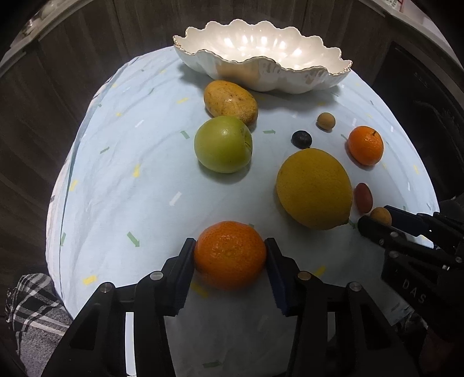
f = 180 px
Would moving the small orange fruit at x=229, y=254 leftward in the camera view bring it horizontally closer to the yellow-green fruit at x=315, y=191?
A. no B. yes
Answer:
A.
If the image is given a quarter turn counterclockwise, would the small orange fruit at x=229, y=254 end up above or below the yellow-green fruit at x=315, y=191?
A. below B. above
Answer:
A.
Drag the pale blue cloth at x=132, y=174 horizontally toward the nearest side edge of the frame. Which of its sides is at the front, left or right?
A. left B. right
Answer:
A.
